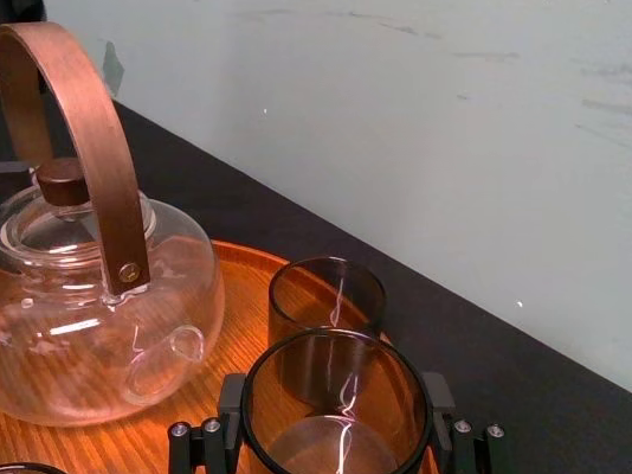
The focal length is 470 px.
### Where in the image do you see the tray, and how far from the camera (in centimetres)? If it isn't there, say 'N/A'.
(140, 469), 22.7 centimetres

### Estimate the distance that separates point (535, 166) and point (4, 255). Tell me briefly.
~31.3 centimetres

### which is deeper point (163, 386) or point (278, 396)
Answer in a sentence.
Point (163, 386) is more distant.

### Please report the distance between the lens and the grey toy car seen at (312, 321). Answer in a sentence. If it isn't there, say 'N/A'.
N/A

